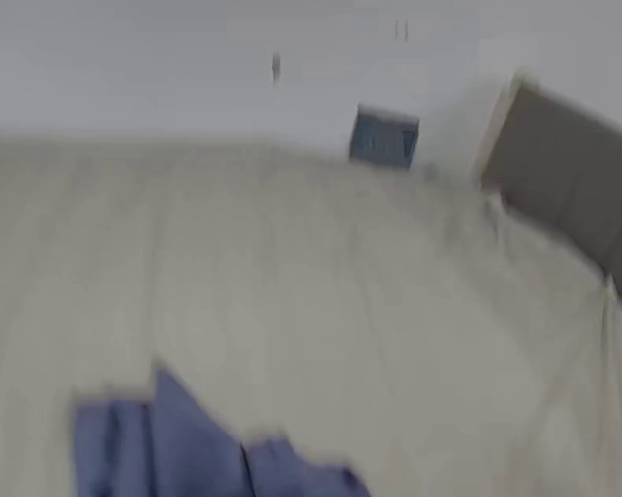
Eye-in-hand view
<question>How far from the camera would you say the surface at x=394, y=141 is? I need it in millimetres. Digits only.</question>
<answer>1142</answer>
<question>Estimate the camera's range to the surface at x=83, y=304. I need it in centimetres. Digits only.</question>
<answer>45.6</answer>
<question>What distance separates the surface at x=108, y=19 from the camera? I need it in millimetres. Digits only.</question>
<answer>833</answer>
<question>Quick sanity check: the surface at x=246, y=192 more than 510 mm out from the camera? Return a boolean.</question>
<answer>True</answer>
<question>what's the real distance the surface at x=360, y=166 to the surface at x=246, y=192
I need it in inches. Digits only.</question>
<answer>16.1</answer>
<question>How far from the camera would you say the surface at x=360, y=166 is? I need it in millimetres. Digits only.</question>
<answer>1148</answer>
